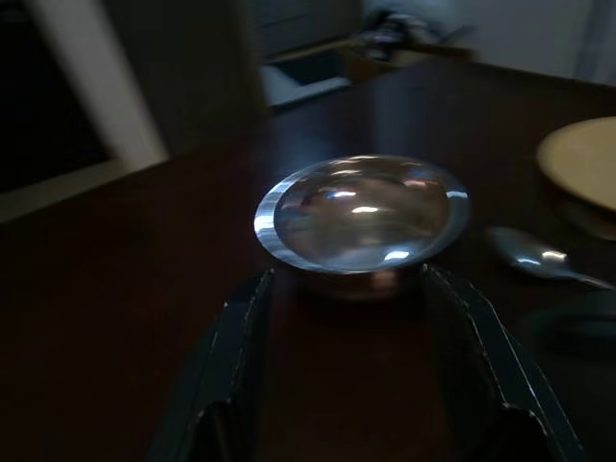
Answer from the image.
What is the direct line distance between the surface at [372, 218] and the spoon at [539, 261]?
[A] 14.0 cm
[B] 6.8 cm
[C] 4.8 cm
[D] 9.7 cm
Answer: A
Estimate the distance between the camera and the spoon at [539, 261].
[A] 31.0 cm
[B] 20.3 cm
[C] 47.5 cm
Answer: A
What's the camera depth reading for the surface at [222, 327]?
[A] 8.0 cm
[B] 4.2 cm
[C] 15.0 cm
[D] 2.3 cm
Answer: A
